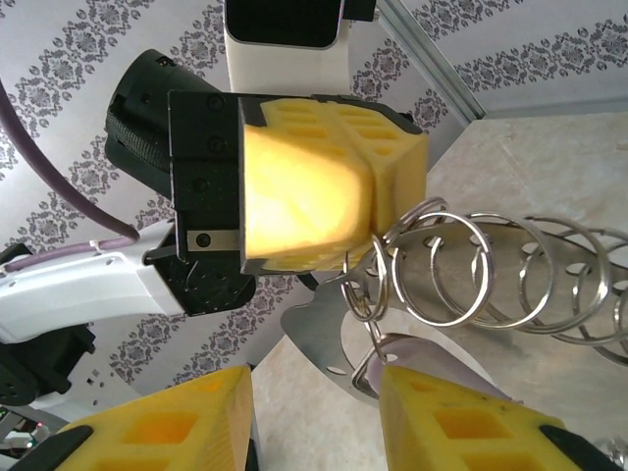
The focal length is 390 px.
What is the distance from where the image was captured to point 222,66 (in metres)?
0.694

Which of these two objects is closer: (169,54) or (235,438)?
(235,438)

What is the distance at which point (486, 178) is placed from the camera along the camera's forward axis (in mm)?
628

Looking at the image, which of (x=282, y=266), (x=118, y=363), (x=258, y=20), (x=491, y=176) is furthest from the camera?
(x=118, y=363)

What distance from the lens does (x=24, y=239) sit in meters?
0.684

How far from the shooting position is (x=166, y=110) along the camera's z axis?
0.205 meters

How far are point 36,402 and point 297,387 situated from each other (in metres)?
0.381

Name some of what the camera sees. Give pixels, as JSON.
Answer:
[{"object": "small pale flat key", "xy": [422, 359]}]

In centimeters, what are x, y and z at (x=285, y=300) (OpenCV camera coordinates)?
(-6.3, 13.2, 83.7)

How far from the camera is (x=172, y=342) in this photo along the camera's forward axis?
80.0 cm

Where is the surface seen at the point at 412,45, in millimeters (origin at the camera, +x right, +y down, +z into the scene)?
(193, -381, 752)

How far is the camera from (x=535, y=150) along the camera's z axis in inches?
22.82

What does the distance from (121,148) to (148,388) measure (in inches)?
28.90

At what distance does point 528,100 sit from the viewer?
0.678 meters

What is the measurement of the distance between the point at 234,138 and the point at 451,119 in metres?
0.790

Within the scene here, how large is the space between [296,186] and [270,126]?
0.070 ft

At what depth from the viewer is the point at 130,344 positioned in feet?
2.563

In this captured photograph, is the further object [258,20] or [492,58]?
[492,58]
